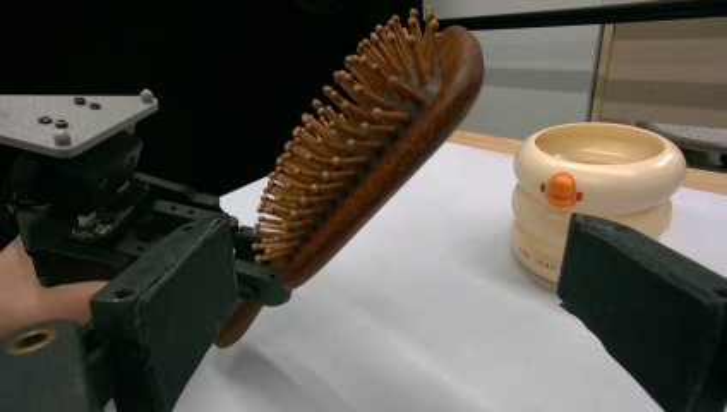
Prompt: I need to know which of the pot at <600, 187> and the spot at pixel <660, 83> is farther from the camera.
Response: the spot at pixel <660, 83>

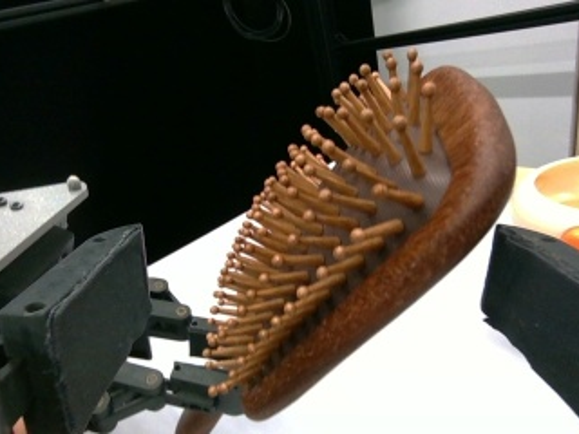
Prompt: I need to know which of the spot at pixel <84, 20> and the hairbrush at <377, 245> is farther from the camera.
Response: the spot at pixel <84, 20>

